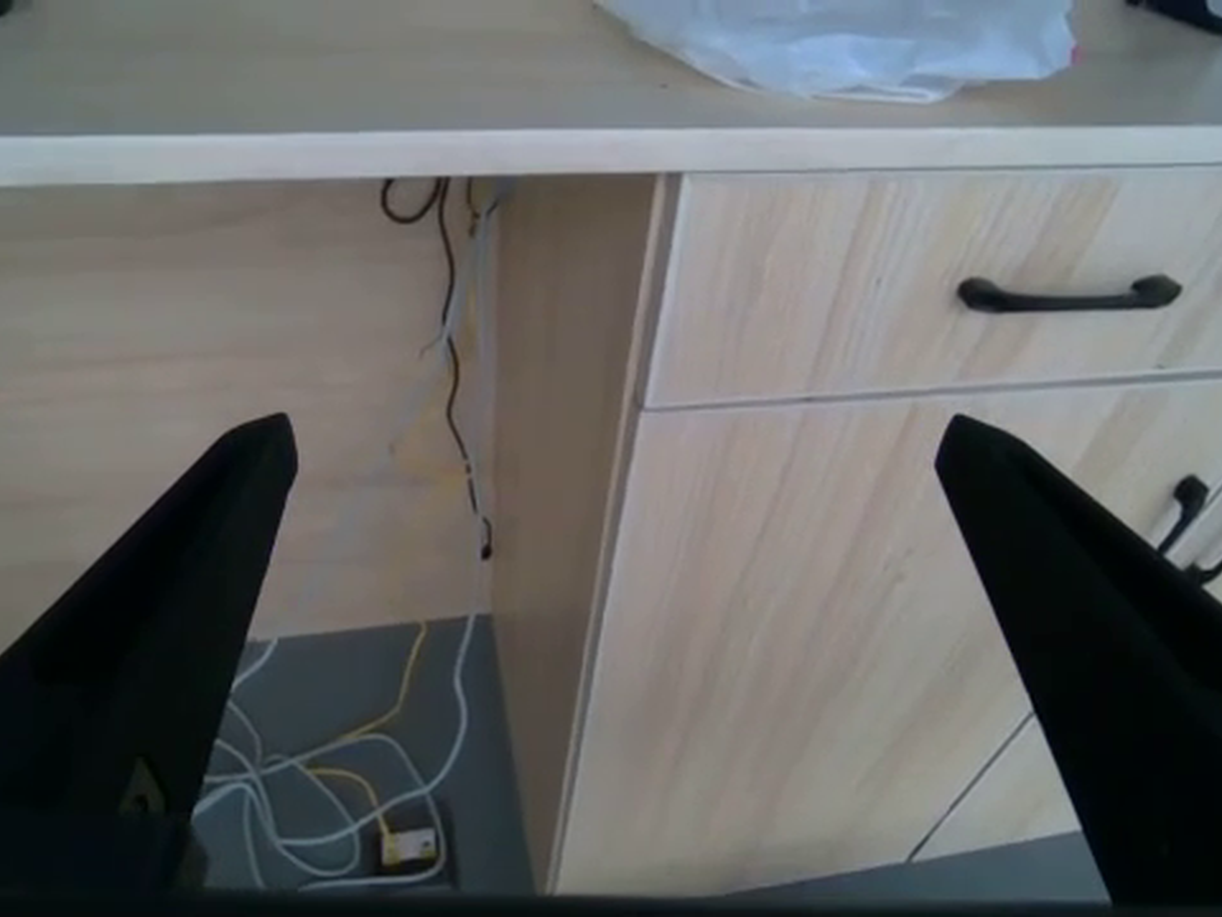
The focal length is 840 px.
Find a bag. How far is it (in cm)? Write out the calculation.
Pixel: (859, 49)
Edge pixels: (668, 50), (1073, 50)
Size in pixels = 1073 − 668 = 405 px
Real size ≈ 17.7 cm
Distance = focal length × real size / size in pixels = 840 × 17.7 / 405 = 36.7 cm
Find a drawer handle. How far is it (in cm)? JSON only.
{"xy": [1154, 291], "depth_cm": 44.1}
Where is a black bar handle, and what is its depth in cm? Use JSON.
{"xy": [1192, 492], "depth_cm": 58.5}
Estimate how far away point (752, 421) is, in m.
0.46
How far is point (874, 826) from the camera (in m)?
0.93
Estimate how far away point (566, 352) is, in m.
0.58
